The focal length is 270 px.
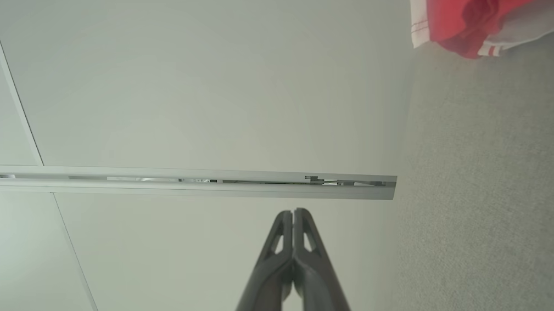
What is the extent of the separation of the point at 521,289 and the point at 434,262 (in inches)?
4.81

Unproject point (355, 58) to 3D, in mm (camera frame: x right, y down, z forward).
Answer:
(167, -207, 580)

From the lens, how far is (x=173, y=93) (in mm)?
609

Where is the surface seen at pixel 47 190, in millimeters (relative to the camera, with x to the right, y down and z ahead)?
(-578, 89, 688)

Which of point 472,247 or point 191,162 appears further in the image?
point 191,162

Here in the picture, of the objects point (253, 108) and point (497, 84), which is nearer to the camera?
point (497, 84)

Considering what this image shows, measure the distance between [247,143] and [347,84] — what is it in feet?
0.872

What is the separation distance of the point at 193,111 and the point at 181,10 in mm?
201

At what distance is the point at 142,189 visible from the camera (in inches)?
26.63

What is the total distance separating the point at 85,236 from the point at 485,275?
34.90 inches

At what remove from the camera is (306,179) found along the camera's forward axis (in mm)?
677

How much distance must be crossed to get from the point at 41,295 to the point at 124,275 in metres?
0.302

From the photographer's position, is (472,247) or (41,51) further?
(41,51)

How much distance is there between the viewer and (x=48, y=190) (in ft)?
2.258

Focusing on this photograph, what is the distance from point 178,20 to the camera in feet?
1.832

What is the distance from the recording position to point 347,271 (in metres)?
0.769

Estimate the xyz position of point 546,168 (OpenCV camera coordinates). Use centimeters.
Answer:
(16.4, 0.7, 15.2)

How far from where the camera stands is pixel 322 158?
65.9 centimetres

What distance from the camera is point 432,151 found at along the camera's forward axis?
30.0cm

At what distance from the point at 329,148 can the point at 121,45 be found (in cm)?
49.9

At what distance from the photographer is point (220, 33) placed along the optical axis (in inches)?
22.35
